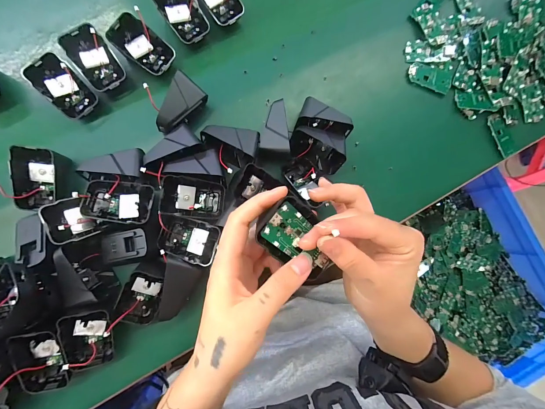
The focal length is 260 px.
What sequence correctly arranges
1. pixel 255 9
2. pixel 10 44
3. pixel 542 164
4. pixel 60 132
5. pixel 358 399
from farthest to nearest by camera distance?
pixel 542 164 → pixel 10 44 → pixel 255 9 → pixel 60 132 → pixel 358 399

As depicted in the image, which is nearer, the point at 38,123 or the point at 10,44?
the point at 38,123

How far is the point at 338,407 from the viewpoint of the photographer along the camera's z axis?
225 millimetres

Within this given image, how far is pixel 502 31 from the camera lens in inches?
14.42

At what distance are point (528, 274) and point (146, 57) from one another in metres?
0.954

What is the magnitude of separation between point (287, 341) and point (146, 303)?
0.175 m

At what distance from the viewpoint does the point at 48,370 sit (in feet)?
0.905

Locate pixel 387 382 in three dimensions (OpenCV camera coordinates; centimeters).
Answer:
(11.0, 17.1, 25.0)

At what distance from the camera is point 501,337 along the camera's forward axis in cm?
65.2

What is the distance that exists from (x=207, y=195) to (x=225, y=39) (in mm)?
219

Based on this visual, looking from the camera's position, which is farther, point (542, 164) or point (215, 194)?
point (542, 164)

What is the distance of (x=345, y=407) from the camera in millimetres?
224

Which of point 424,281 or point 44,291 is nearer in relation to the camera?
point 44,291

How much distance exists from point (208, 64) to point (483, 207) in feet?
2.550

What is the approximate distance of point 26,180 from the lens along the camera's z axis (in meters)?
0.284

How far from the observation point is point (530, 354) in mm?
631

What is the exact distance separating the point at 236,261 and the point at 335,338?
8.27 inches

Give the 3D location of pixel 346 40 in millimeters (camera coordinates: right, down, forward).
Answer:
(104, -232, 365)

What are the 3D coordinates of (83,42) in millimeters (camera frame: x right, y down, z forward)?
(-223, -191, 303)

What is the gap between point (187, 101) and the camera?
11.66 inches

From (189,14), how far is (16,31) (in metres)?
0.453

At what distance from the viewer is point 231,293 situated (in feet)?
0.615

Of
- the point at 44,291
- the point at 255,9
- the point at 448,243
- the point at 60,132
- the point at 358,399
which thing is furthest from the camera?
the point at 448,243
